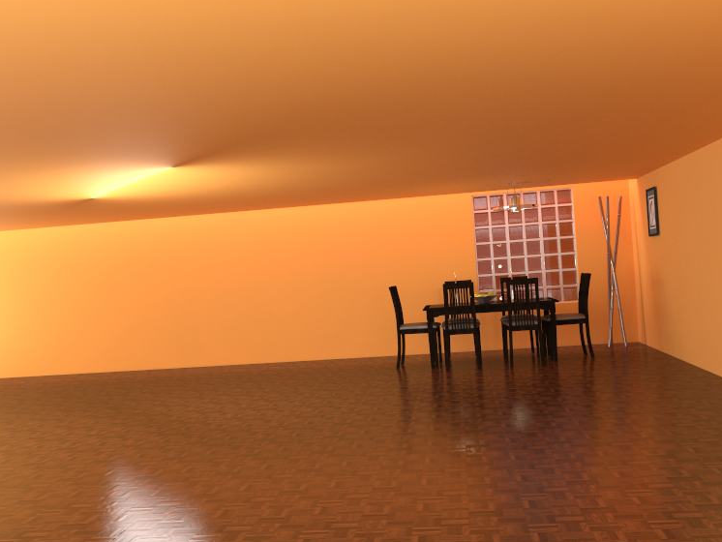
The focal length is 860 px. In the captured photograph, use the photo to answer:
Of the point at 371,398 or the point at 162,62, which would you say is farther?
the point at 371,398

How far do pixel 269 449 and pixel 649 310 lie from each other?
519 cm

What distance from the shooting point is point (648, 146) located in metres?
6.22

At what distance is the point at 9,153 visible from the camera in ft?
14.6

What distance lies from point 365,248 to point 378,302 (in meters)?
0.63

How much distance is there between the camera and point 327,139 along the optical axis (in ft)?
15.7

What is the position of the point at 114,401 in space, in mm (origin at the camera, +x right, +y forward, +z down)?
(-2128, 7346, 1124)

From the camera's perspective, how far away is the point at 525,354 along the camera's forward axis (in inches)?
347

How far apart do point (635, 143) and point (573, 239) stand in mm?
3467

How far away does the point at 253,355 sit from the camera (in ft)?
32.1

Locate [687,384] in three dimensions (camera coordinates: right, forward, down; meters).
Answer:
(2.32, 6.16, 0.81)

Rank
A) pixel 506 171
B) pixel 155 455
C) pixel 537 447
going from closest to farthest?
pixel 537 447, pixel 155 455, pixel 506 171

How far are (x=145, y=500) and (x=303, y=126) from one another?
1950mm

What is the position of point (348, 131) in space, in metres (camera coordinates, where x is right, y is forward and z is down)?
(-0.06, 4.56, -0.74)

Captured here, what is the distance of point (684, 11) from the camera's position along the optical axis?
2745 millimetres

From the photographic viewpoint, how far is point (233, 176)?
6172 millimetres

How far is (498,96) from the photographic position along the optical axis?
391cm

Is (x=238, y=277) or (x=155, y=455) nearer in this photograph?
(x=155, y=455)

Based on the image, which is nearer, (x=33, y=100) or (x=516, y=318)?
(x=33, y=100)

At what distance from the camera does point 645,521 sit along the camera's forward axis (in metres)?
3.10

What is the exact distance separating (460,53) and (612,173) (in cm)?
542

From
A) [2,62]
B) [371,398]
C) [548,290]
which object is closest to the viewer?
[2,62]

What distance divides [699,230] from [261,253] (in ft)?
15.8
